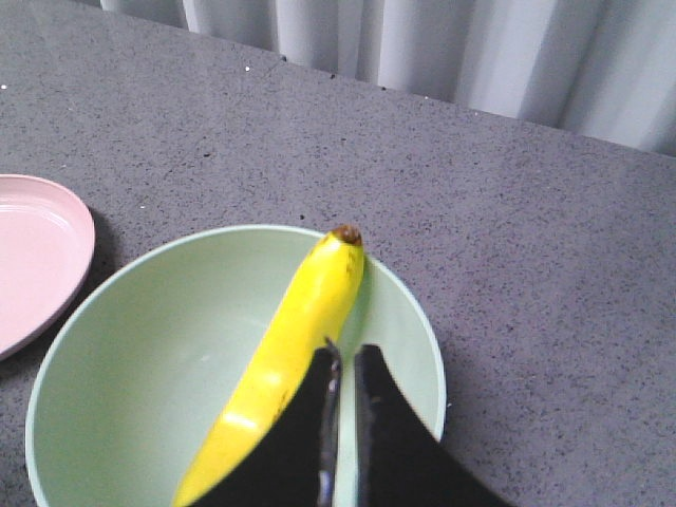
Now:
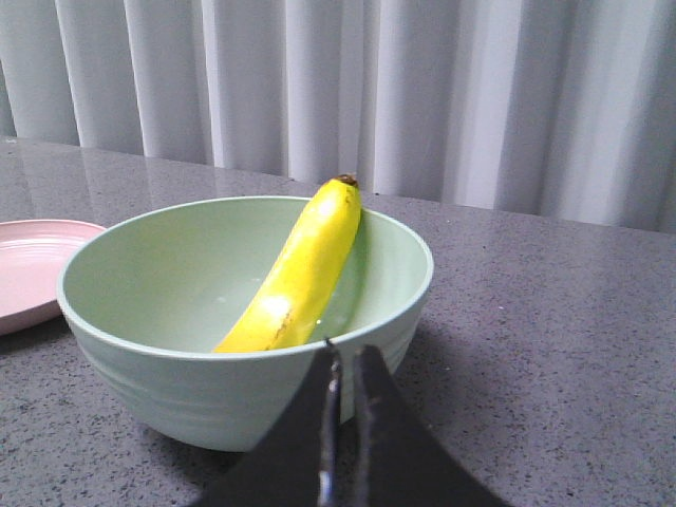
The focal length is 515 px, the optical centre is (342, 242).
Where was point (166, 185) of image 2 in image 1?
[133, 72]
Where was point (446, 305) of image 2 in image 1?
[452, 301]
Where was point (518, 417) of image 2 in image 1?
[514, 480]
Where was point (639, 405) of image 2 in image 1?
[635, 459]
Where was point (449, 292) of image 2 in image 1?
[457, 276]
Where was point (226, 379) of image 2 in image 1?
out of view
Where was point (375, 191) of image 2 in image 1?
[381, 84]
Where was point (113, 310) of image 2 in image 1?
[94, 404]
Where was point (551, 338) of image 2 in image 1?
[559, 355]
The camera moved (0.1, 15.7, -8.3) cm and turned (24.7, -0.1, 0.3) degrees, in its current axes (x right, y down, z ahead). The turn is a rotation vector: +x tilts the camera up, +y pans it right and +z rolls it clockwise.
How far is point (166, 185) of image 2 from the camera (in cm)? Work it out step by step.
Same point in image 1: (133, 72)
Lens distortion: small
With the camera's turn undone = (133, 72) rotated by (-24.7, 0.1, -0.3) degrees = (143, 301)
Shift in y = 301 − 185 = 116 px
Pixels from centre = 301 − 242 = 59 px
Depth = (focal length × move down − pixels from centre × move ahead) ÷ shift = (515 × 15.7 − 59 × (-8.3)) ÷ 116 = (8085.5 − (-489.7)) ÷ 116 = 8575.2 ÷ 116 = 73.9 cm
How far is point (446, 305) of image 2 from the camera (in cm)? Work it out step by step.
Same point in image 1: (452, 301)
Lens distortion: small
With the camera's turn undone = (452, 301) rotated by (-24.7, 0.1, -0.3) degrees = (472, 554)
Shift in y = 554 − 305 = 249 px
Pixels from centre = 554 − 242 = 312 px
Depth = (focal length × move down − pixels from centre × move ahead) ÷ shift = (515 × 15.7 − 312 × (-8.3)) ÷ 249 = (8085.5 − (-2589.6)) ÷ 249 = 10675.1 ÷ 249 = 42.9 cm
